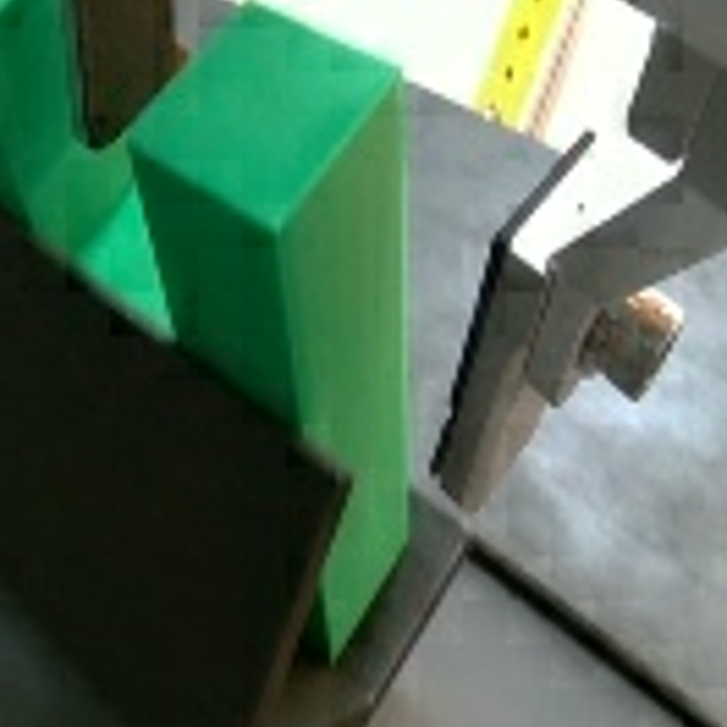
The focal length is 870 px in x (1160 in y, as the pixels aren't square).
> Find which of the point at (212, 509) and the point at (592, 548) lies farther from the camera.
The point at (592, 548) is further away.
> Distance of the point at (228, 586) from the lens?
It's 13.9 cm away.
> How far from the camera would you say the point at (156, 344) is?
The camera is 14.7 cm from the point at (156, 344).
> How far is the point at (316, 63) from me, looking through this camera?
Roughly 13.2 cm from the viewpoint.
